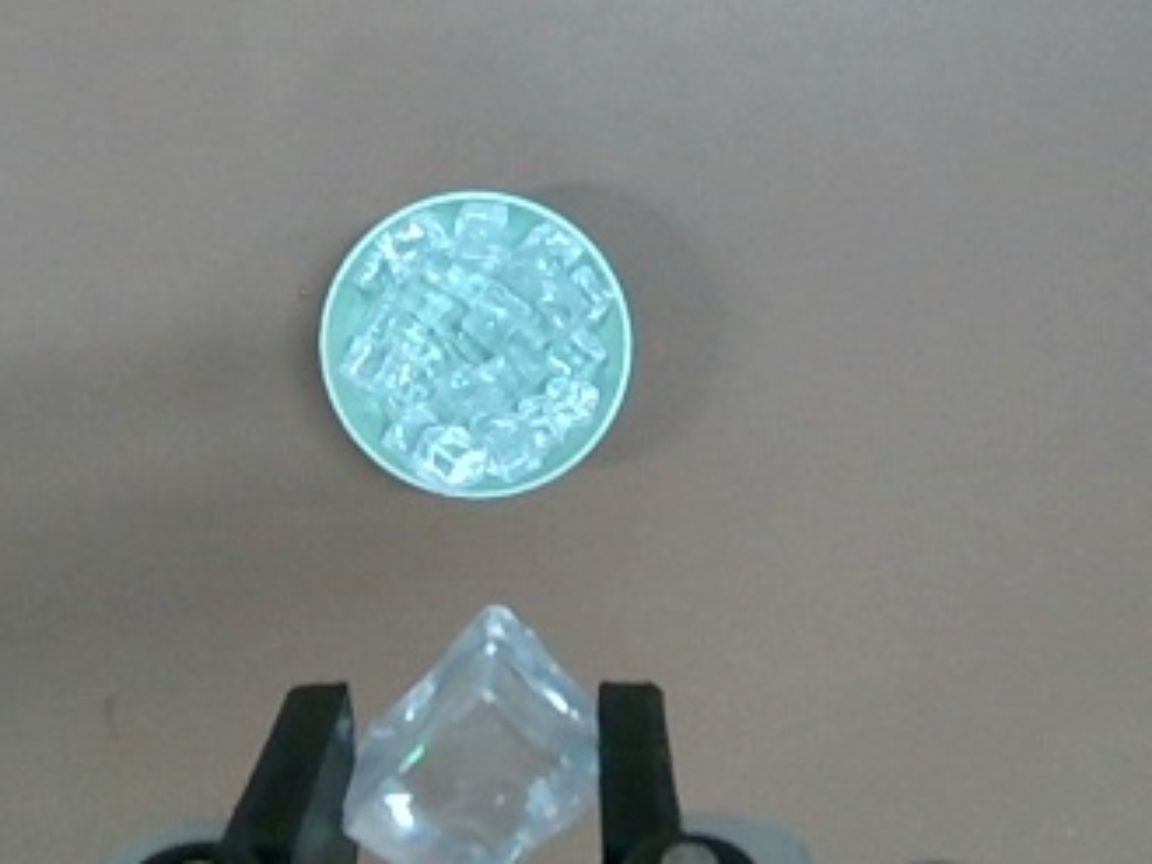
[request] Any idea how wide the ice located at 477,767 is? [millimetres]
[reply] Roughly 32 millimetres.
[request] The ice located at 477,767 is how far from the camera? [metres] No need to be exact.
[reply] About 0.17 metres from the camera.
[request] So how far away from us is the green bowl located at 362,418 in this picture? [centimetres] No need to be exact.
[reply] About 60 centimetres.
